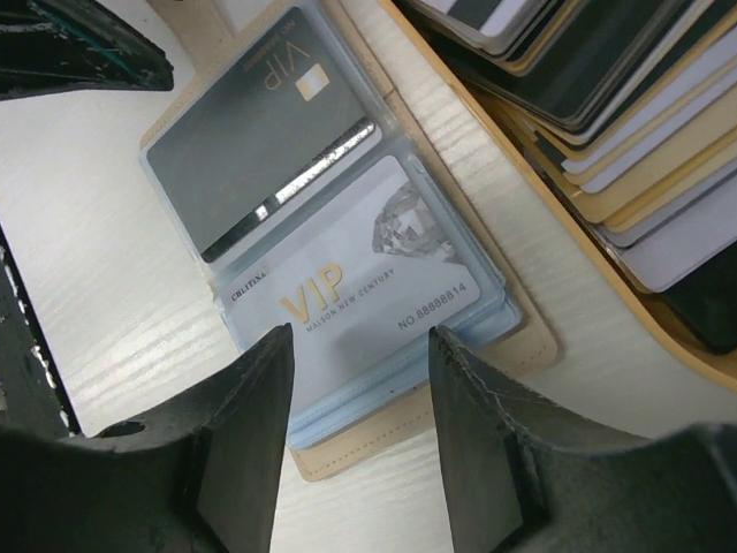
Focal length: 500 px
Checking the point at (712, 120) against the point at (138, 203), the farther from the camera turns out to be the point at (138, 203).
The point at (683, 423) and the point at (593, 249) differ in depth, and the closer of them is the point at (593, 249).
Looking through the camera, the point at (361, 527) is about 7 in away.
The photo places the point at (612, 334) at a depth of 6 in.
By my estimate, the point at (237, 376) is 4 in from the camera.
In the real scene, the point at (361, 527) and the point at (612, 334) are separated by 4 in, point to point.
